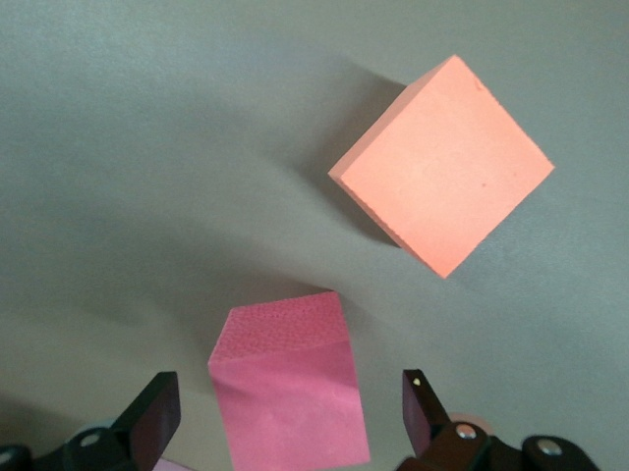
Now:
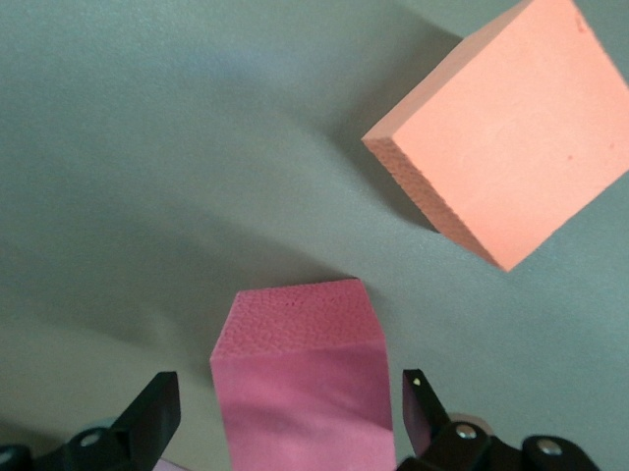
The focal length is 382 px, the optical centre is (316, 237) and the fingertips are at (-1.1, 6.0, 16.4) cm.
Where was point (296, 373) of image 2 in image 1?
[278, 371]
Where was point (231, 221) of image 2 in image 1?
[223, 247]
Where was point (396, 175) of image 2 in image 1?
[357, 202]
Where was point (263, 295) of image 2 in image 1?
[253, 310]
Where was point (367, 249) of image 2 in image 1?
[340, 265]
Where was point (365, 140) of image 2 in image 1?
[330, 175]
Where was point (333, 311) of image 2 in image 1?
[310, 319]
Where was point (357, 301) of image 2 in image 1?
[330, 310]
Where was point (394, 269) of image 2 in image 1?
[365, 281]
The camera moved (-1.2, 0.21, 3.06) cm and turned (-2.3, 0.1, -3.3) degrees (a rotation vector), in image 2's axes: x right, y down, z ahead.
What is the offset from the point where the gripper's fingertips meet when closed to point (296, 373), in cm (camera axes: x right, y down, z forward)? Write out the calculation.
Same point in image 1: (278, 371)
Lens distortion: small
Without the rotation = (278, 371) rotated by (2.3, -0.1, 3.3) degrees = (271, 352)
Shift in x = 271 - 296 = -25 px
Pixels from centre = 271 - 316 = -45 px
Depth = (focal length * move right - pixels from centre * move ahead) / shift = (382 * (-1.2) - (-45) * 3.06) / (-25) = (-458.4 - (-137.7)) / (-25) = -320.7 / (-25) = 12.8 cm
Right of the camera = (x - centre x) * depth / focal length = (296 - 316) * 12.8 / 382 = -0.7 cm
Down from the camera = (y - centre y) * depth / focal length = (373 - 237) * 12.8 / 382 = 4.6 cm
Offset = (right, down, depth) - fingertips = (-0.7, 4.6, 12.8) - (-1.1, 6.0, 16.4) = (0.4, -1.4, -3.6) cm
Between the fingers? maybe
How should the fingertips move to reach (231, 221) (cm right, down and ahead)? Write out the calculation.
Same point in image 1: (223, 247)
Lens distortion: small
Without the rotation = (223, 247) rotated by (2.3, -0.1, 3.3) degrees = (222, 226)
Shift in x = 222 - 231 = -9 px, too small to triangulate
Depth by eye ≈ 17.7 cm
Right of the camera = (x - centre x) * depth / focal length = (231 - 316) * 17.7 / 382 = -3.9 cm
Down from the camera = (y - centre y) * depth / focal length = (221 - 237) * 17.7 / 382 = -0.7 cm
Offset = (right, down, depth) - fingertips = (-3.9, -0.7, 17.7) - (-1.1, 6.0, 16.4) = (-2.8, -6.7, 1.3) cm
Between the fingers? no
